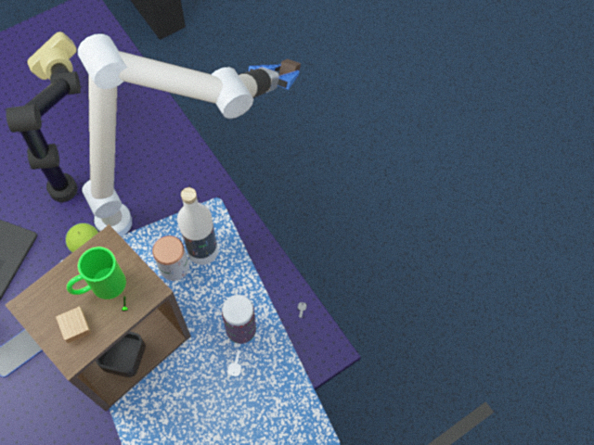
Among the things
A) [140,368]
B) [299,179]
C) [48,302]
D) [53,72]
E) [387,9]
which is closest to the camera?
[48,302]

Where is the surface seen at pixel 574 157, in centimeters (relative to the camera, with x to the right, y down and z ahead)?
(115.8, -27.3, 296.0)

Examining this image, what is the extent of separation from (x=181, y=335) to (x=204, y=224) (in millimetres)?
276

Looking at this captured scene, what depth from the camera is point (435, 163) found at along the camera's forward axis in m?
2.934

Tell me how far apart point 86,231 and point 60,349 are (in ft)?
1.407

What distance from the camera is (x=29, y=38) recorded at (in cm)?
202.2

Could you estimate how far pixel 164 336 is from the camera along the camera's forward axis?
1638 millimetres

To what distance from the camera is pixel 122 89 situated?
1.953m

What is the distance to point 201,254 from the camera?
1.674m

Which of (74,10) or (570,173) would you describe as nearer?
(74,10)

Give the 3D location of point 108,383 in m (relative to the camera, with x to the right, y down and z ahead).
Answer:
(-0.424, 0.361, 1.590)

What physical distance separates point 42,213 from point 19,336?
0.320m

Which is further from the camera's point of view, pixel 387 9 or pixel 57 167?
pixel 387 9

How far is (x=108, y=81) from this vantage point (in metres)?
1.278

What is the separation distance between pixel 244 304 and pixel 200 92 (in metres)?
0.472

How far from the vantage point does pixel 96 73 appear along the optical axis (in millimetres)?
1246

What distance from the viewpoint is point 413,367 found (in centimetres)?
256.6
